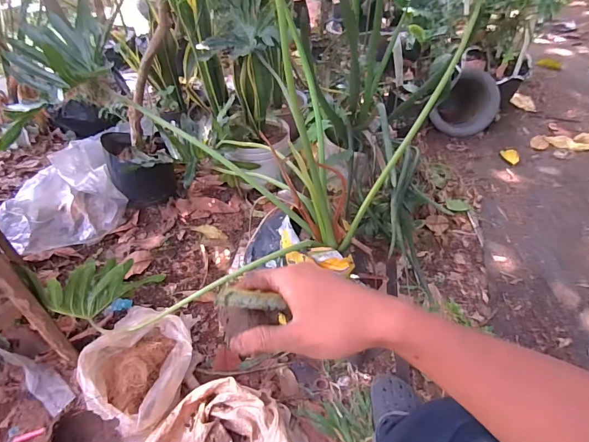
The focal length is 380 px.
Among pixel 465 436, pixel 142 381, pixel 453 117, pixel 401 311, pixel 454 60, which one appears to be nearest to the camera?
pixel 401 311

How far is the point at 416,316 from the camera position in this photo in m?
0.303

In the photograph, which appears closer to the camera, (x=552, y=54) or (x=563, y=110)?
(x=563, y=110)

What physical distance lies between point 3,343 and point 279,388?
2.252 ft

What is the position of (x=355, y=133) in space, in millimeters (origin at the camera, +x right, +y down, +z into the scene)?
(171, -249, 1093)

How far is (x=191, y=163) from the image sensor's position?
112.2 cm

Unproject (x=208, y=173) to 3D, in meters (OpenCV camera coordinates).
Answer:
(-0.332, -0.183, 1.447)

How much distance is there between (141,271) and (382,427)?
75.2 centimetres

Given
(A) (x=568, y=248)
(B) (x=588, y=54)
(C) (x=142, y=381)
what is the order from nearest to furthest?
1. (C) (x=142, y=381)
2. (A) (x=568, y=248)
3. (B) (x=588, y=54)

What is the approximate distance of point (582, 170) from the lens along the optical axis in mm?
1456

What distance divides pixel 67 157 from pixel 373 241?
109.9cm

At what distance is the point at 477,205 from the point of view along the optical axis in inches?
50.57

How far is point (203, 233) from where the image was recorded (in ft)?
4.025

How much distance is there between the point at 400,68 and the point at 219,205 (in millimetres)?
768

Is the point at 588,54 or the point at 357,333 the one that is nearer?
the point at 357,333

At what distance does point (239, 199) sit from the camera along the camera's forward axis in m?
1.348

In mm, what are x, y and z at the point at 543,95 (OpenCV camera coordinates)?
(1192, -603, 1899)

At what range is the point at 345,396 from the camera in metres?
0.844

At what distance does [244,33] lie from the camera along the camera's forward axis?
1069mm

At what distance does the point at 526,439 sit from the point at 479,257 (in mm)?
946

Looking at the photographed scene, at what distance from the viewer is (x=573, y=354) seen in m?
0.937

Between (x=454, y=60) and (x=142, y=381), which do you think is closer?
(x=454, y=60)

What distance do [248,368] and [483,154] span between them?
4.020ft
